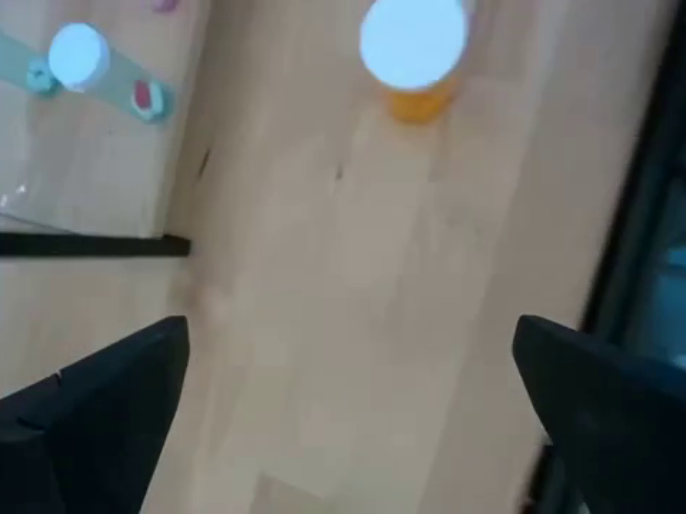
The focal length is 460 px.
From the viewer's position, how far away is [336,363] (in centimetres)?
27.5

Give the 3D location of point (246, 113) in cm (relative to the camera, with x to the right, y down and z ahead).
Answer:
(-6.1, -9.1, 28.8)

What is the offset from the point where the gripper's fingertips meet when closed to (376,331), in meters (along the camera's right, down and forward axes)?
(0.018, 0.024, 0.162)

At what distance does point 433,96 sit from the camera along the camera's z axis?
235mm

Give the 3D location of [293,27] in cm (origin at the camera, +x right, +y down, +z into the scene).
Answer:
(-3.1, -14.2, 28.4)

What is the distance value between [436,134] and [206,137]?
143 mm

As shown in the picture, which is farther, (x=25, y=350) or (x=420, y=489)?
(x=25, y=350)

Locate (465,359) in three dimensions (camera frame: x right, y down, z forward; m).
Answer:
(0.067, 0.057, 0.263)

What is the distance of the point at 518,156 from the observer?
0.26m

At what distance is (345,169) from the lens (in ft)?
0.91

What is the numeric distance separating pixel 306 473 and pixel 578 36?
290 mm

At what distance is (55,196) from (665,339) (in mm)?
344

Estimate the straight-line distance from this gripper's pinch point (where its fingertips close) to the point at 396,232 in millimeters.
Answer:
167

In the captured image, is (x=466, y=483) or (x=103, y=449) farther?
(x=466, y=483)

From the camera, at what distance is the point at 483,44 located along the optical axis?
0.27 meters

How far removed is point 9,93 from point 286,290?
21.1 centimetres

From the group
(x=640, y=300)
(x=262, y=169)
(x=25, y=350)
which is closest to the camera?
(x=640, y=300)

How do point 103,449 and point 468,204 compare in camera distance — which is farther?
point 468,204

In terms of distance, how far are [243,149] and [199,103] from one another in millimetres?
45

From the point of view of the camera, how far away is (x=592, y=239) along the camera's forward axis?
10.06 inches

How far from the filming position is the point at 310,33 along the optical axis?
11.12 inches

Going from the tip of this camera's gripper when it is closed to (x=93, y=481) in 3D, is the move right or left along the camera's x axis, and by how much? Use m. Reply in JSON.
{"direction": "left", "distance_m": 0.038}

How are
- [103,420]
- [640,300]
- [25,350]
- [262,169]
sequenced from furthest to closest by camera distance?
1. [25,350]
2. [262,169]
3. [640,300]
4. [103,420]

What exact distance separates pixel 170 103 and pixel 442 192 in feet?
0.52

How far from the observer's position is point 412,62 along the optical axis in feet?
0.67

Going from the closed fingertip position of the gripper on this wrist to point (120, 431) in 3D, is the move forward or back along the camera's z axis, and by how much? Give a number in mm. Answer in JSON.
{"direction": "back", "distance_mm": 38}

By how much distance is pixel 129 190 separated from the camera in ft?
0.83
